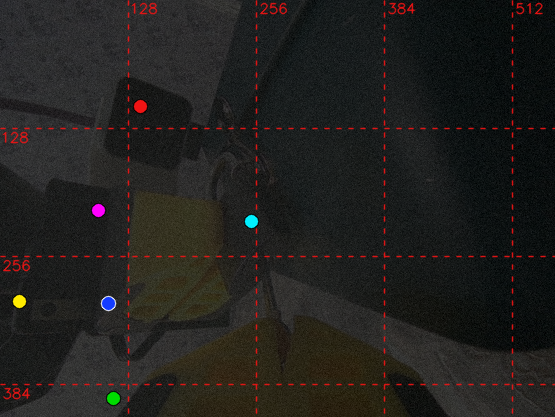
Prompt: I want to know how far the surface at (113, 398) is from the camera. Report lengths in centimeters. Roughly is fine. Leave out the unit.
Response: 64

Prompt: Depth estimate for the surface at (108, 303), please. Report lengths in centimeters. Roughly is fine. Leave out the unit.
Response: 12

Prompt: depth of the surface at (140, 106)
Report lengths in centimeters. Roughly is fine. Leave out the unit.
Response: 18

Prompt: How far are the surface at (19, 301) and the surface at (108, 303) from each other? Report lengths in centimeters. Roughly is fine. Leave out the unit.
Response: 5

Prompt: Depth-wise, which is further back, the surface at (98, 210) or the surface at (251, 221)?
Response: surface at (98, 210)

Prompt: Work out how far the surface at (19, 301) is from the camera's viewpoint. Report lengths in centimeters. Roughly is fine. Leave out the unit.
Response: 14

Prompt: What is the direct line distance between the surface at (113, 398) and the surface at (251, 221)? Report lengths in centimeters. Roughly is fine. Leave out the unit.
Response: 71

